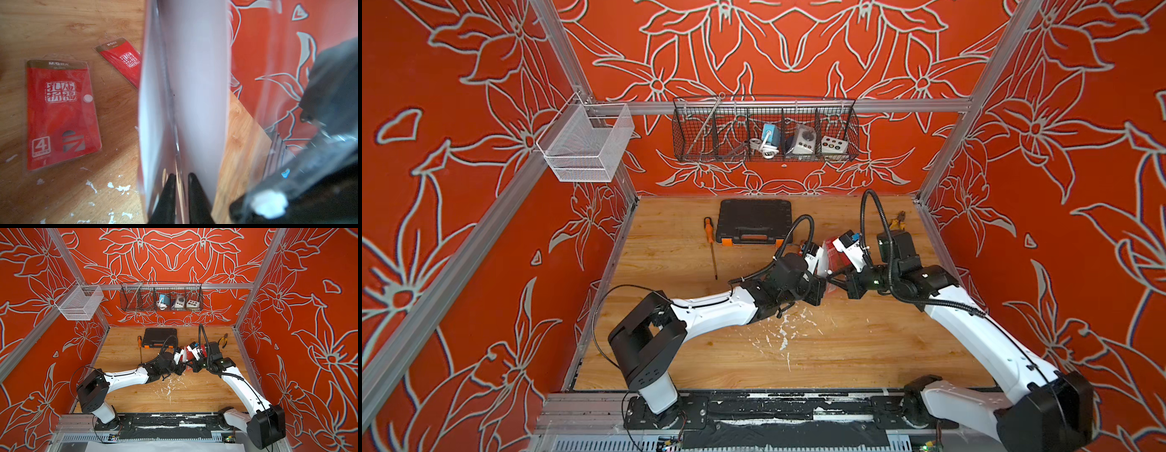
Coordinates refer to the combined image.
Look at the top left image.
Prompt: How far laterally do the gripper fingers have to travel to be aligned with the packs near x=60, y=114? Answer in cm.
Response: left 18.1 cm

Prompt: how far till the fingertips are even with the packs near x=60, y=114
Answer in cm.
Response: approximately 10.1 cm

